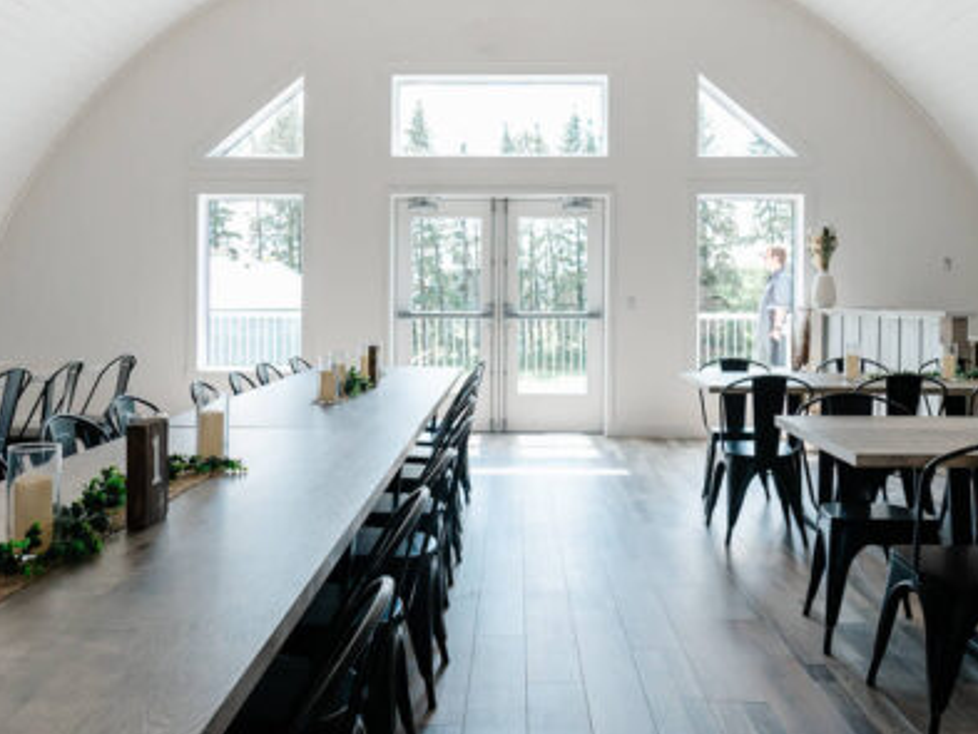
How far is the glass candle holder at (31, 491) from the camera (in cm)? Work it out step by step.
Edge pixels: (44, 440), (44, 543)
Real span: about 18.0 cm
Span in pixels = 543 - 440 = 103 px
Focal length: about 1170 px
Depth = focal length * real span / span in pixels = 1170 * 18.0 / 103 = 204.5 cm
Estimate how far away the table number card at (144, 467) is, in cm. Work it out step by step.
Edge pixels: (146, 415), (148, 530)
Real span: about 22.4 cm
Span in pixels = sqrt((148 - 146)^2 + (530 - 415)^2) = 115 px
Depth = focal length * real span / span in pixels = 1170 * 22.4 / 115 = 227.9 cm
